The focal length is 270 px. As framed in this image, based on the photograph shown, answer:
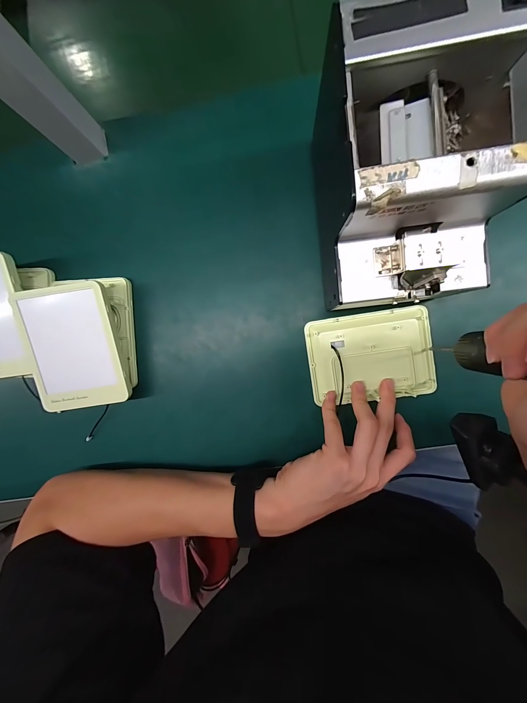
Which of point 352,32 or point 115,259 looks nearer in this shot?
point 352,32

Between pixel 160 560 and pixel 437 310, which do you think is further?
pixel 160 560

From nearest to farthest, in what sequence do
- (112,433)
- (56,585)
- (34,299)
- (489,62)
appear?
(489,62) → (56,585) → (34,299) → (112,433)

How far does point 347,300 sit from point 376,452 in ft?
0.491

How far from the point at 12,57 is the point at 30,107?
0.038m

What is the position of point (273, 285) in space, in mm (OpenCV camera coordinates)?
(12, -80, 329)

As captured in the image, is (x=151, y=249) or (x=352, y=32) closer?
(x=352, y=32)

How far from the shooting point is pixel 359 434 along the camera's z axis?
0.265 m

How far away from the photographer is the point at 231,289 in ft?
1.087

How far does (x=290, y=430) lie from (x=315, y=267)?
0.202 m

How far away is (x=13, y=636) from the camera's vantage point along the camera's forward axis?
223 millimetres

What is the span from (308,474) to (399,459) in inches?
3.88

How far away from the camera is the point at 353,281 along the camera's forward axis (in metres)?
0.240

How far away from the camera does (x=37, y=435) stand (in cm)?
70.5

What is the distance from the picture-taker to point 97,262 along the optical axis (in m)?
0.333

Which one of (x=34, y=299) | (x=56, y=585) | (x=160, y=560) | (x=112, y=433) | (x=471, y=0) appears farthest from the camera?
(x=160, y=560)

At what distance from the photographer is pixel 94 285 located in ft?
0.918

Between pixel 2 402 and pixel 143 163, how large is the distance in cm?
56.6

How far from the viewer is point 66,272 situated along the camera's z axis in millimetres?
337

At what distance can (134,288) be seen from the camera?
0.337 meters

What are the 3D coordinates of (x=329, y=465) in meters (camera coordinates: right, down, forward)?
(0.060, 0.105, 0.251)

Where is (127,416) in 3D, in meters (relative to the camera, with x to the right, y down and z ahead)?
(-0.173, 0.084, 0.349)

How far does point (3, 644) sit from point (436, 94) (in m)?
0.518
